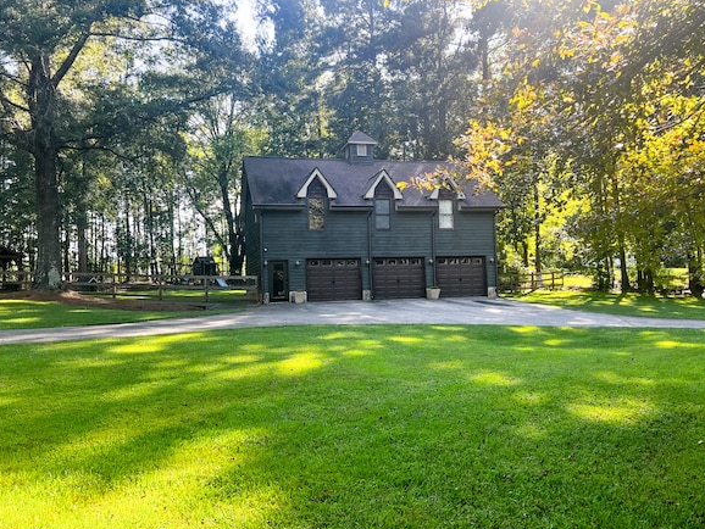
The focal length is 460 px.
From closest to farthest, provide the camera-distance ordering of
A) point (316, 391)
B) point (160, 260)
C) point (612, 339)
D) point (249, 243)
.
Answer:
1. point (316, 391)
2. point (612, 339)
3. point (249, 243)
4. point (160, 260)

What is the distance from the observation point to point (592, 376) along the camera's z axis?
6.35 metres

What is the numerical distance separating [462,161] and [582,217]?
1356 mm

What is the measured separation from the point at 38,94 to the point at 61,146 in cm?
245

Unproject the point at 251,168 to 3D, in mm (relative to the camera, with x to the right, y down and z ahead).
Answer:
(-5528, -5247, 25329)

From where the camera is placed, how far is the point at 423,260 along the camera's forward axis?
25.6m

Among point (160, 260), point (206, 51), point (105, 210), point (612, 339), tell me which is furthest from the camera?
point (160, 260)

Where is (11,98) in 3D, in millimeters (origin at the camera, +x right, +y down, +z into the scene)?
(-17960, -8763, 24193)

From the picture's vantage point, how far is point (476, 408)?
5.02 metres

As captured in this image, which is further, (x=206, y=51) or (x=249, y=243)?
(x=249, y=243)

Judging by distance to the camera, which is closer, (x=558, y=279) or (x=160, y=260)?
(x=558, y=279)

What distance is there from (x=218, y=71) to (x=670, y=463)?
2411 cm

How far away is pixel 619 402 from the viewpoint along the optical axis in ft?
17.0

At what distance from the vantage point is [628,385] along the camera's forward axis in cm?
584

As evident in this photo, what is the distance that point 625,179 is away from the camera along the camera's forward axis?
15.7 feet

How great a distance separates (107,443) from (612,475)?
4.36m

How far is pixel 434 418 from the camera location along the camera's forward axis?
15.7ft

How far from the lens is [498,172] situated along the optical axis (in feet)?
15.9

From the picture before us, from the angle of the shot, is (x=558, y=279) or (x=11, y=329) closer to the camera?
(x=11, y=329)

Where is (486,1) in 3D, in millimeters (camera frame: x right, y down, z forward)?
(1436, -2827, 5027)

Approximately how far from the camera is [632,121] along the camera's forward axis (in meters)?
4.33

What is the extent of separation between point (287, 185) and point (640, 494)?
22.9m

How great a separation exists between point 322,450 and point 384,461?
564mm
